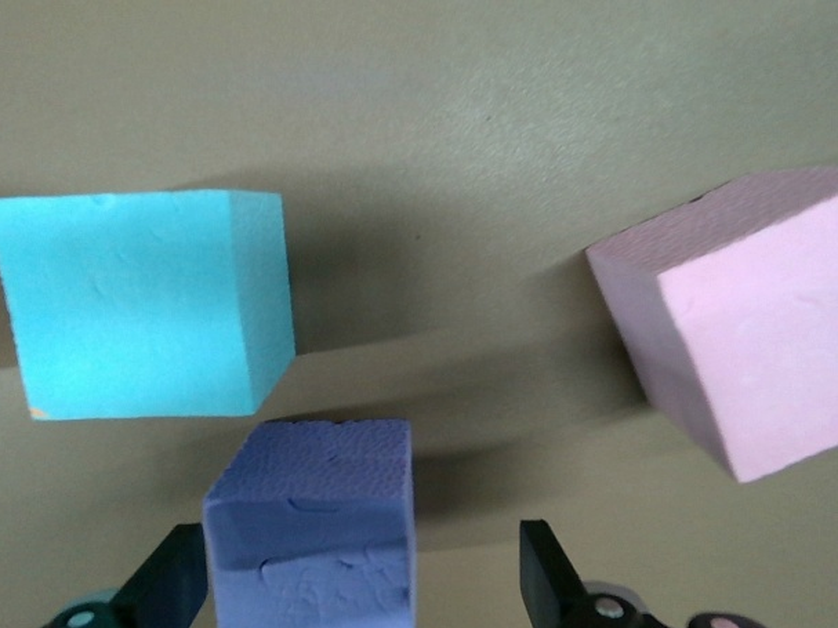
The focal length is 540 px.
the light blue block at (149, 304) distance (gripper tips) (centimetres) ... 9.0
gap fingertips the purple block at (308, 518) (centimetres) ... 2.3
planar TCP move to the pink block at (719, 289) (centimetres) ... 8.6 right, 7.4 up
